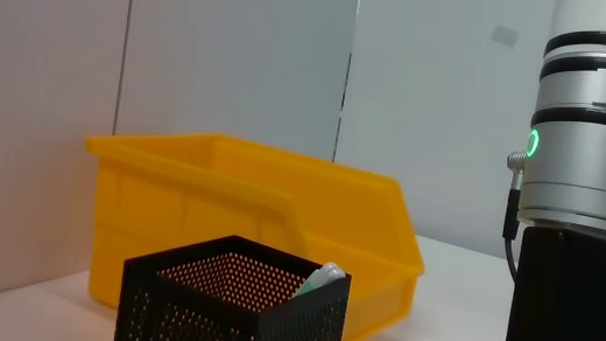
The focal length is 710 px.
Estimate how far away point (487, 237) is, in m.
0.889
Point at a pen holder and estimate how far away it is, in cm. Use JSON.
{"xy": [227, 328], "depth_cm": 27.5}
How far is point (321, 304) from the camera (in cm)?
30.8
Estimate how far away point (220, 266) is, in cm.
35.5
